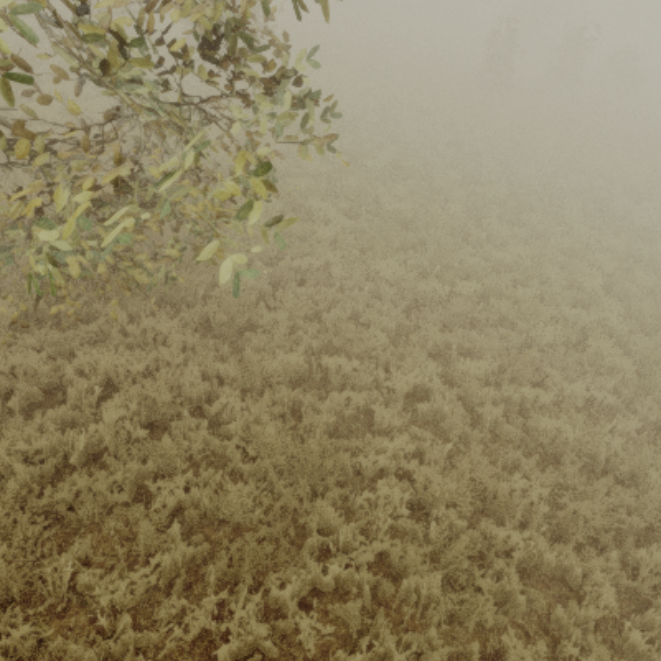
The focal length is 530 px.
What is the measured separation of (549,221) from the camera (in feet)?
41.8

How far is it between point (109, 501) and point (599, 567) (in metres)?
5.37

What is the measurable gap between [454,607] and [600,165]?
17.8 m

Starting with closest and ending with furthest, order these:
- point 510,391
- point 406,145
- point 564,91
point 510,391
point 406,145
point 564,91

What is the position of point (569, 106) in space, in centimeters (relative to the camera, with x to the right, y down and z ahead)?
(1168, -1097, 2330)

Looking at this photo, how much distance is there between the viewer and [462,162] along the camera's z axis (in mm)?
14957

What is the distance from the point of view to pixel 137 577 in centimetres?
518

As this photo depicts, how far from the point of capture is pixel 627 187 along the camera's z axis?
55.2ft

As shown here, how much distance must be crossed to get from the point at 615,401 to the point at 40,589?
7.76 metres

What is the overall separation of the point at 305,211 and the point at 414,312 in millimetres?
3780

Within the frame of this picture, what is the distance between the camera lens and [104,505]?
20.2 ft

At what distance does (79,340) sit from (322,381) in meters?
3.29

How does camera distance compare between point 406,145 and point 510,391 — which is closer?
point 510,391

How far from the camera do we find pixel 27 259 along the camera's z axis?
8.43 metres

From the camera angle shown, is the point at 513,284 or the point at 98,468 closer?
the point at 98,468

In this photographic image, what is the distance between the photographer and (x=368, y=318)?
29.9 feet

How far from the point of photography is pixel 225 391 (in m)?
7.24

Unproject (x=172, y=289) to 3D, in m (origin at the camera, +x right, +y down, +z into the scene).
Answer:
(-2.40, -0.71, 8.62)

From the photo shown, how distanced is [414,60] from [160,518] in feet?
86.8

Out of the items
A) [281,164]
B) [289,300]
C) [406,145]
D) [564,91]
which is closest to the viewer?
[289,300]

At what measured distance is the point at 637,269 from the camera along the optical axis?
11.3 metres

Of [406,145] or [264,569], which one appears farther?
[406,145]
